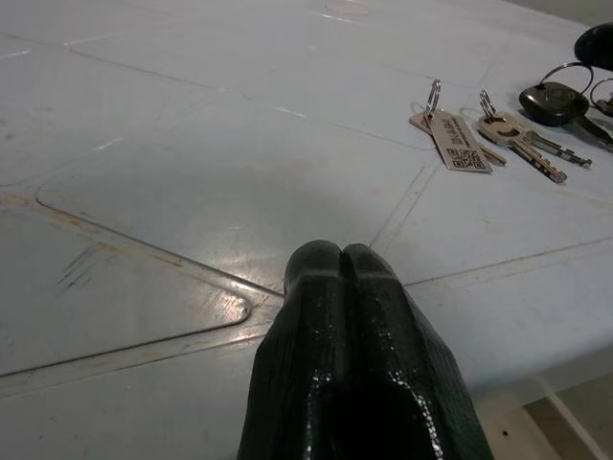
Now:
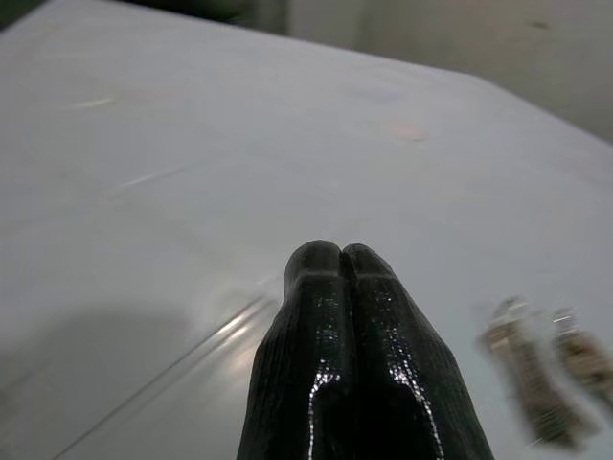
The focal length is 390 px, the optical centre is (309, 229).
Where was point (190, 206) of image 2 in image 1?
[131, 46]
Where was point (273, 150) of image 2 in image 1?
[214, 16]
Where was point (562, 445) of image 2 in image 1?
[473, 169]
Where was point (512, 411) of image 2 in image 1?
[432, 154]
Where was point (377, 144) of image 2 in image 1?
[320, 13]
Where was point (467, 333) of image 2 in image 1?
[396, 115]
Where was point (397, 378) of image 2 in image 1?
on the gripper
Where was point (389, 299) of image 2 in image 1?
on the gripper
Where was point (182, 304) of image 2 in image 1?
[125, 98]
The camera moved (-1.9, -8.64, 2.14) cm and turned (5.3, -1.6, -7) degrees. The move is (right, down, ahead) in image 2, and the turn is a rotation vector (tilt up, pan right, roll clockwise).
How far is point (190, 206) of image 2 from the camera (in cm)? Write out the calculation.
In image 1: (131, 46)
Lens distortion: small
With the camera's turn undone = (131, 46) rotated by (-5.3, 1.6, 7) degrees = (171, 72)
Disparity in y = 72 - 206 = -134 px
Pixels from centre = 72 - 229 = -157 px
Depth = (focal length × move down - pixels from centre × move ahead) / disparity = (390 × (-8.64) - (-157) × 2.14) / (-134) = (-3369.6 - (-335.98)) / (-134) = -3033.62 / (-134) = 22.6 cm
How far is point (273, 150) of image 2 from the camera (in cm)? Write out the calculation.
In image 1: (214, 16)
Lens distortion: small
With the camera's turn undone = (214, 16) rotated by (-5.3, 1.6, 7) degrees = (253, 53)
Disparity in y = 53 - 150 = -97 px
Pixels from centre = 53 - 229 = -176 px
Depth = (focal length × move down - pixels from centre × move ahead) / disparity = (390 × (-8.64) - (-176) × 2.14) / (-97) = (-3369.6 - (-376.64)) / (-97) = -2992.96 / (-97) = 30.9 cm
